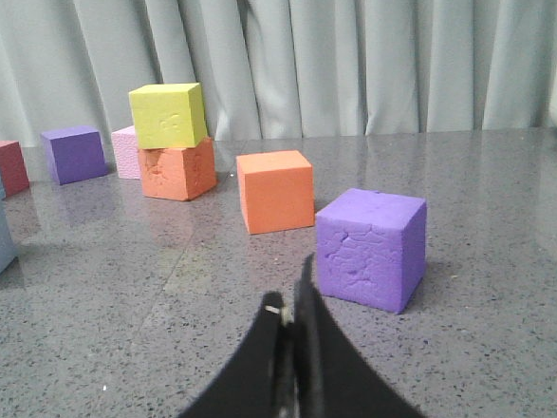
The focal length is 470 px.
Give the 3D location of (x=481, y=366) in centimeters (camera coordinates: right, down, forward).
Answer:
(10.8, 8.4, 25.2)

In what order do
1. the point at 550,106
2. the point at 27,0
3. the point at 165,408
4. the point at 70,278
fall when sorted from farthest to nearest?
the point at 27,0, the point at 550,106, the point at 70,278, the point at 165,408

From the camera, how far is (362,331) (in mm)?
285

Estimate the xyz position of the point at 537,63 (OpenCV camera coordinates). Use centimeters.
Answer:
(39.5, -22.2, 71.0)

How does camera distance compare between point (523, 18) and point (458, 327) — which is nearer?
point (458, 327)

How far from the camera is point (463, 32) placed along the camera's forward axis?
69.8 centimetres

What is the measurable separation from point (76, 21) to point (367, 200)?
2.130ft

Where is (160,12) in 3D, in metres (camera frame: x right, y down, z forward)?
(-0.179, -0.299, 0.712)

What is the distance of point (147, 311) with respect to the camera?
321 millimetres

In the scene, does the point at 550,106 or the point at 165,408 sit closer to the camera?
the point at 165,408

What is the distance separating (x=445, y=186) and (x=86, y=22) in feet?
1.894

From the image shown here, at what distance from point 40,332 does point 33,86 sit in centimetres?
60.5

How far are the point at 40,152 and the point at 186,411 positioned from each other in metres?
0.797

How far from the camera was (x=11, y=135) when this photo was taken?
0.827 metres

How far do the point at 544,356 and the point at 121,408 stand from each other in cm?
22.4

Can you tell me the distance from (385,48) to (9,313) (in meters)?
0.607

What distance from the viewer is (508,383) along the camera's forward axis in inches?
9.42

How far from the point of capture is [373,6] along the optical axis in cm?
69.1

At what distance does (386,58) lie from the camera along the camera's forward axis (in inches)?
28.22

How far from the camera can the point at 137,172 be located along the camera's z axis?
59.8 cm

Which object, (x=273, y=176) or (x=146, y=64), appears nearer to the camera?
(x=273, y=176)

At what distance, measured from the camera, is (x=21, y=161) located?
1.900 feet

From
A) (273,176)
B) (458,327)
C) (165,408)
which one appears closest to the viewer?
(165,408)
